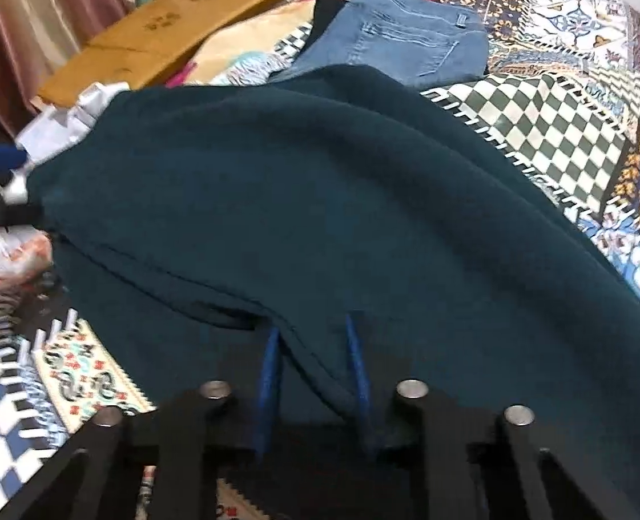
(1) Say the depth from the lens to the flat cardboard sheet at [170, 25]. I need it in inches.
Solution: About 21.1 in.
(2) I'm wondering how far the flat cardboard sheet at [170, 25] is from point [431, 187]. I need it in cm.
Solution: Approximately 67.1 cm.
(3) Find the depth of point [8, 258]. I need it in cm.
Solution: It's about 26.7 cm away.
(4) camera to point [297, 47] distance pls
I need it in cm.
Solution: Roughly 43.6 cm from the viewpoint.
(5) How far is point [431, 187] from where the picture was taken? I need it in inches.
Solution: Estimated at 5.6 in.
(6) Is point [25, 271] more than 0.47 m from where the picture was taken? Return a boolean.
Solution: False
